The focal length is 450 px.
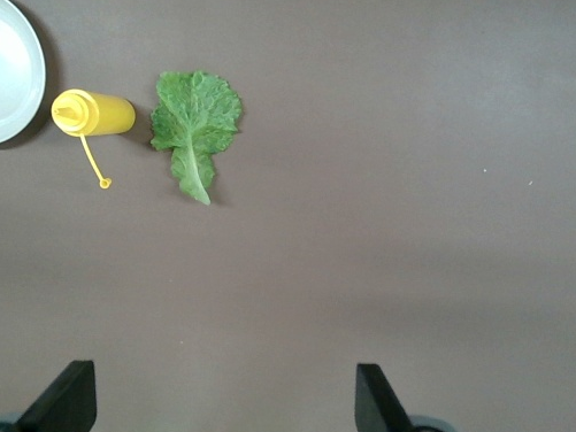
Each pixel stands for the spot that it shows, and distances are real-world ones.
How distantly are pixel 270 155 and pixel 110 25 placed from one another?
266 millimetres

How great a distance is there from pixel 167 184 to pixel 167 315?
0.19 m

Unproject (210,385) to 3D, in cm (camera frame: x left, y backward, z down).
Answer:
(11.7, -66.7, 25.7)

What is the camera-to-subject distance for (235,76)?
0.57 metres

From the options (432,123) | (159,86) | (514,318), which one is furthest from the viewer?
(514,318)

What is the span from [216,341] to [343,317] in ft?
0.62

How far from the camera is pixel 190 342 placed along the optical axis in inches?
25.63

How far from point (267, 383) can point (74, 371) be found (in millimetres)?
573

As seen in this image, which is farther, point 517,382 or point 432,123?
point 517,382

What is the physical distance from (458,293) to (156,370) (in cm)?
45.6

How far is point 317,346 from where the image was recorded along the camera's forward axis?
658 mm

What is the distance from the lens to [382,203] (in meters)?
0.62

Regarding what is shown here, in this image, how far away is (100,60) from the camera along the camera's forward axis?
1.846 feet

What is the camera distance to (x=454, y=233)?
0.63m

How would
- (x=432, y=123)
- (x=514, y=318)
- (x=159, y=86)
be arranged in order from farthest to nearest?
(x=514, y=318) > (x=432, y=123) > (x=159, y=86)

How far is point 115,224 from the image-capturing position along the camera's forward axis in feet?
2.00

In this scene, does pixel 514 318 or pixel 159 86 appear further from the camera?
pixel 514 318

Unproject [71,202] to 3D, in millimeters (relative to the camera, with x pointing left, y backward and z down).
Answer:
(302, -601, -18)

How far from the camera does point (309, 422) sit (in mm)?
686

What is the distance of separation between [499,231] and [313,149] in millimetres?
282

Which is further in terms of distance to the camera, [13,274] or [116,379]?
[116,379]

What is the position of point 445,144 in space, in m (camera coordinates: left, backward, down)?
(-0.208, -0.602, -0.095)

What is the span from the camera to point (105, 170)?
59.4 cm
